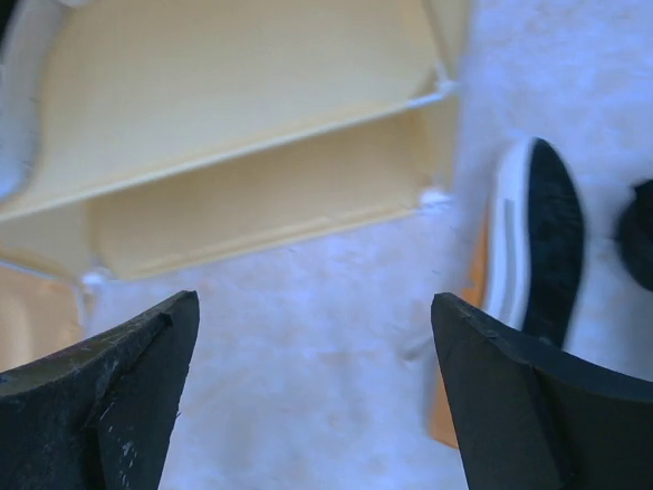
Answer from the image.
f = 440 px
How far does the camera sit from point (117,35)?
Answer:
Depth: 12.6 in.
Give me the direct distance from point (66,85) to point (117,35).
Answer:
~2.1 in
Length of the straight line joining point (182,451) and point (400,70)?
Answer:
It's about 13.5 in.
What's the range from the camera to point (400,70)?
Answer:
Approximately 10.1 in.
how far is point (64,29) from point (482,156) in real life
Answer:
Estimated: 14.3 in.
